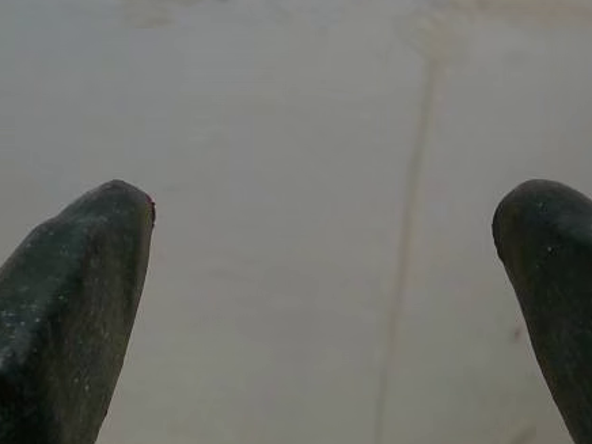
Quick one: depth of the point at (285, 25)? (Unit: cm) About 41.0 cm.
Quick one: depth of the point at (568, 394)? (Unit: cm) About 8.4 cm.
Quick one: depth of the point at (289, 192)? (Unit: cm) About 48.9 cm.
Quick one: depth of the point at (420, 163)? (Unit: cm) About 46.6 cm.
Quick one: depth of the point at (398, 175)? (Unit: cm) About 47.4 cm.
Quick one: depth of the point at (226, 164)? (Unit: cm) About 47.3 cm.
